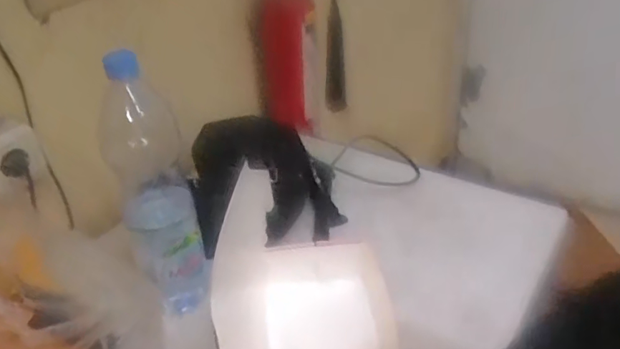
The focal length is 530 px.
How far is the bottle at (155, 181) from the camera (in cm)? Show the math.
Edge pixels: (110, 51), (191, 311)
Actual span ≈ 30.6 cm
Span in pixels = sqrt((191 - 110)^2 + (311 - 51)^2) = 272 px
Depth = focal length * actual span / span in pixels = 530 * 30.6 / 272 = 59.6 cm
